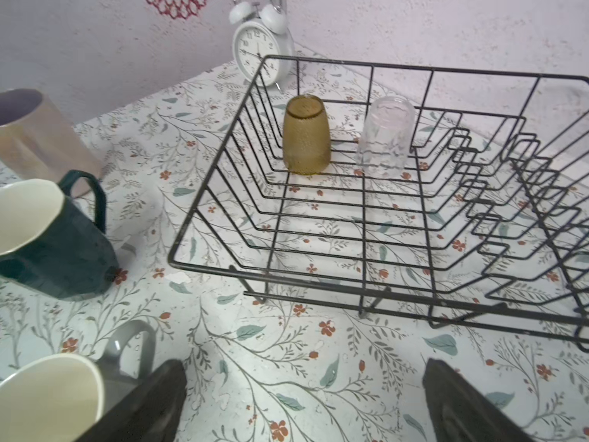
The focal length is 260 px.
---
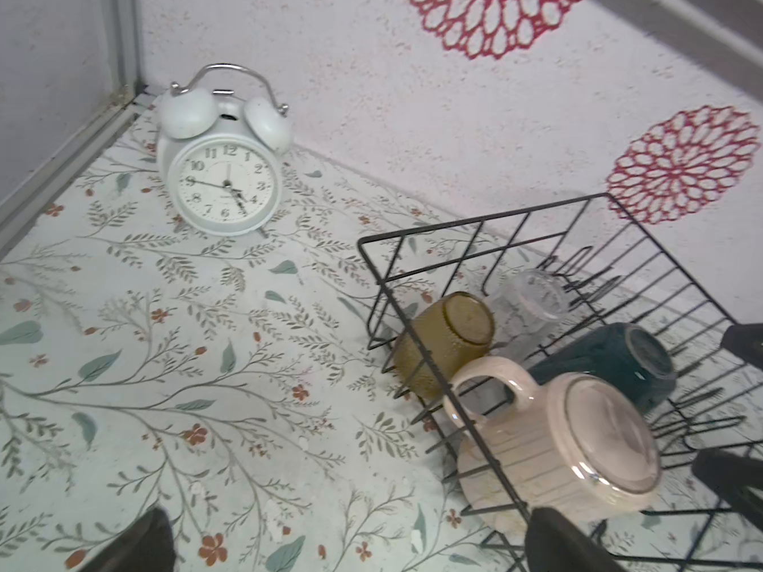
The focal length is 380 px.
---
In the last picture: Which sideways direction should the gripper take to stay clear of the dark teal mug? left
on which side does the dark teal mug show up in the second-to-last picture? left
